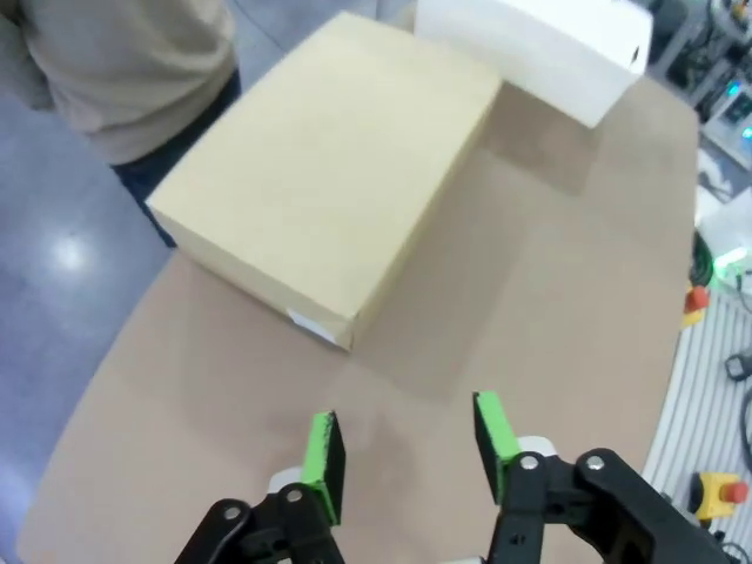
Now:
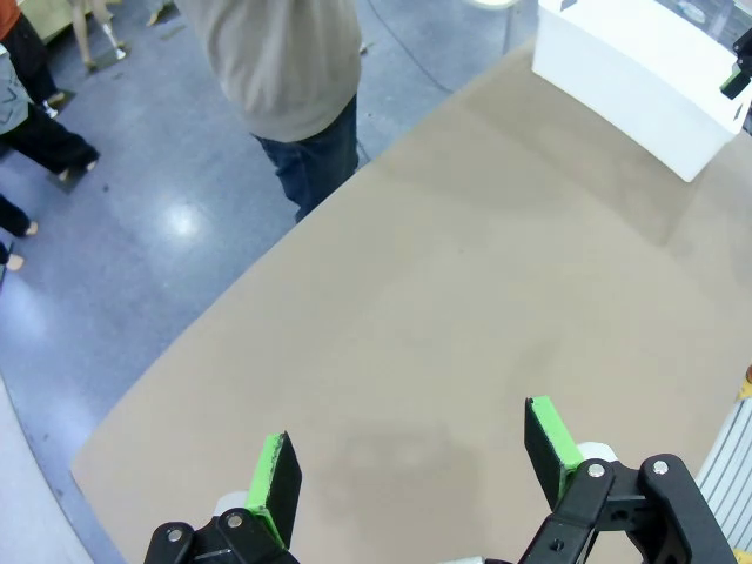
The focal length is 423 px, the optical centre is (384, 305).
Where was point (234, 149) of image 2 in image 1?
[110, 169]
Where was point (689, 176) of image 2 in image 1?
[592, 123]
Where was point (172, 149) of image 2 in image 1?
[48, 181]
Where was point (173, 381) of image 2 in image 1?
[93, 441]
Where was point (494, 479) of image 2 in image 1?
[458, 470]
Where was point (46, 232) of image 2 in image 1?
out of view
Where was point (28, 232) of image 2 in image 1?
out of view
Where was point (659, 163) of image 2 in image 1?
[559, 114]
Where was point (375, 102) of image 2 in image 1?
hidden
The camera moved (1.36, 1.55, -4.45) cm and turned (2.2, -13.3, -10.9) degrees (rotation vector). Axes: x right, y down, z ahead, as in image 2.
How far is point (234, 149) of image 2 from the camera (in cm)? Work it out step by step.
In image 1: (110, 169)
Lens distortion: too large to triangulate
Estimated depth: about 167.7 cm
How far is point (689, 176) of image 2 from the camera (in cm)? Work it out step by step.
In image 1: (592, 123)
Lens distortion: too large to triangulate
Estimated depth: about 52.6 cm
